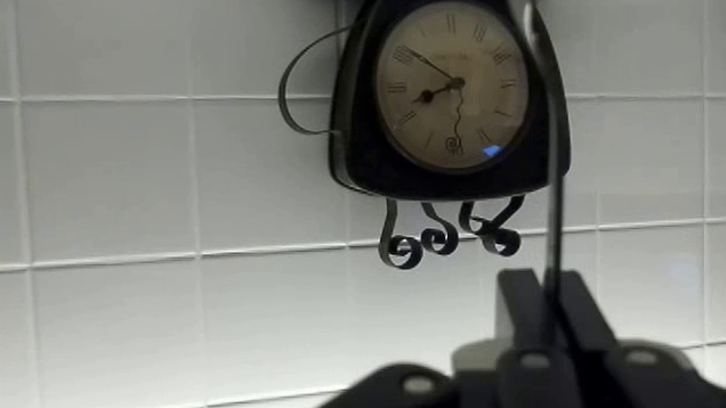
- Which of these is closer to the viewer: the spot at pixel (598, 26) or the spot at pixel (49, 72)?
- The spot at pixel (49, 72).
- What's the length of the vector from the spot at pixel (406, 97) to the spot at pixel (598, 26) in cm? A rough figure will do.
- 20 cm.
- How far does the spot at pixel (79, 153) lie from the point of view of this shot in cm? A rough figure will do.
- 58 cm.
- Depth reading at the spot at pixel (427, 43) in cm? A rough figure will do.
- 60 cm.
